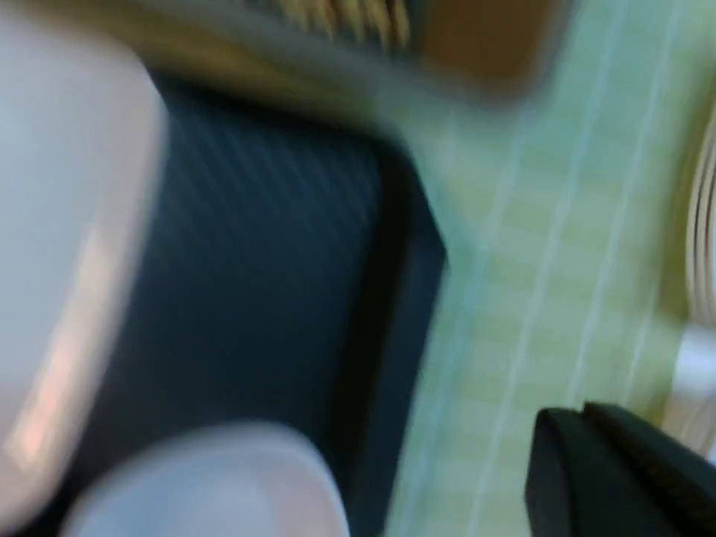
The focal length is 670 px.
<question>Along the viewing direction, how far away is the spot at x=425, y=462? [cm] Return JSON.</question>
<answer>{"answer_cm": 38.3}</answer>
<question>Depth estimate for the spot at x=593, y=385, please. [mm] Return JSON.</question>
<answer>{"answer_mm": 435}</answer>
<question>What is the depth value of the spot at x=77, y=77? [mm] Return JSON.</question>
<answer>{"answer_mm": 295}</answer>
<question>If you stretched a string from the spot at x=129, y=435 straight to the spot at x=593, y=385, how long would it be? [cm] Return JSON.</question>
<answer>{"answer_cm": 28.4}</answer>
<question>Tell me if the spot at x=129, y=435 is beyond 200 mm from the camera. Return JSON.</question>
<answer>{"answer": true}</answer>
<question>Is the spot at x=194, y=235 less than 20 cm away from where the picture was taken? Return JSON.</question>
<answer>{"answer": false}</answer>
